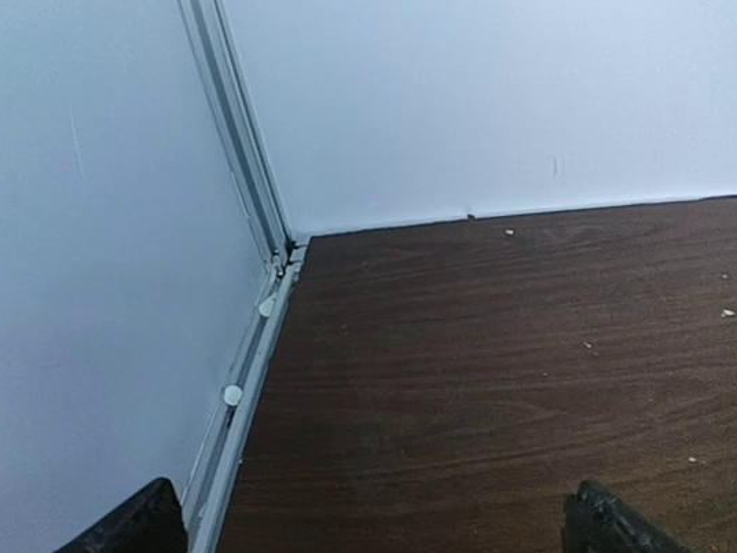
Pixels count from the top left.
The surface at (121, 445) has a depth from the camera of 23 centimeters.
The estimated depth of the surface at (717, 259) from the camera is 34 centimeters.
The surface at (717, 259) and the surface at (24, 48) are 53 centimeters apart.
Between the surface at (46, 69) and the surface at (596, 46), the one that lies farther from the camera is the surface at (596, 46).
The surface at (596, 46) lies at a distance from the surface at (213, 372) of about 45 centimeters.
